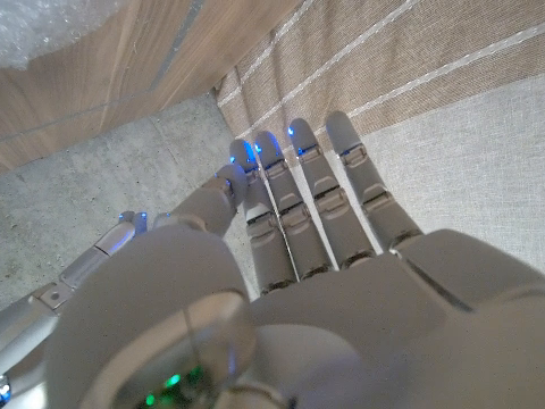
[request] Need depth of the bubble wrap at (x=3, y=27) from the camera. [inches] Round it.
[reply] 8 in.
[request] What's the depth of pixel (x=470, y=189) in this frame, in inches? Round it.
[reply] 18 in.
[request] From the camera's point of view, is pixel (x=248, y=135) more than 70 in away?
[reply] No.
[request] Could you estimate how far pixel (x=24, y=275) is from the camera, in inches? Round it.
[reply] 24 in.
